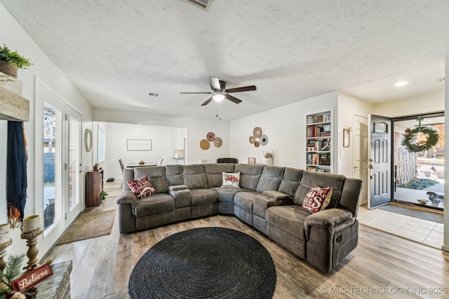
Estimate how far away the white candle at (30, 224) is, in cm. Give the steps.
Opposite edges: (22, 224), (41, 224)
Real span ~ 13.1 cm
Apparent span = 41 - 22 = 19 px
Focal length ~ 170 px
Distance from the camera = focal length * real span / apparent span = 170 * 13.1 / 19 = 117.2 cm
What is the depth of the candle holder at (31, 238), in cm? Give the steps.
Opposite edges: (33, 214), (27, 269)
Real span ~ 38.1 cm
Apparent span = sqrt((33 - 27)**2 + (269 - 214)**2) = 55 px
Distance from the camera = focal length * real span / apparent span = 170 * 38.1 / 55 = 117.8 cm
